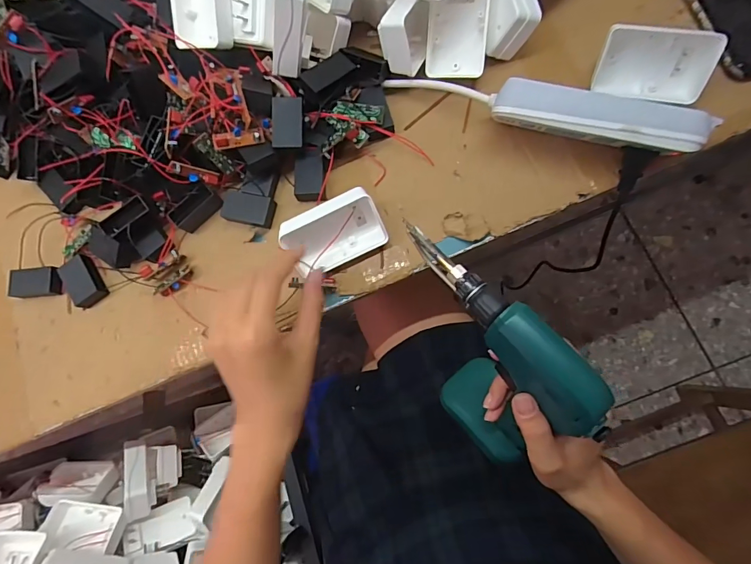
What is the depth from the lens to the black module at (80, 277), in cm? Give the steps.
Edges: (68, 260), (95, 304)
Actual size across the line of sight: about 5.4 cm
Size in the image = sqrt((95 - 68)^2 + (304 - 260)^2) = 52 px
Focal length: about 420 px
Depth = focal length * actual size / size in the image = 420 * 5.4 / 52 = 43.6 cm
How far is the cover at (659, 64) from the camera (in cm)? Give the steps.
Edges: (600, 54), (715, 69)
Actual size across the line of sight: about 10.3 cm
Size in the image = sqrt((715 - 600)^2 + (69 - 54)^2) = 116 px
Depth = focal length * actual size / size in the image = 420 * 10.3 / 116 = 37.3 cm
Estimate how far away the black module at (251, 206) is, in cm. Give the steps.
Edges: (222, 203), (274, 214)
Actual size across the line of sight: about 5.4 cm
Size in the image = sqrt((274 - 222)^2 + (214 - 203)^2) = 53 px
Depth = focal length * actual size / size in the image = 420 * 5.4 / 53 = 42.8 cm
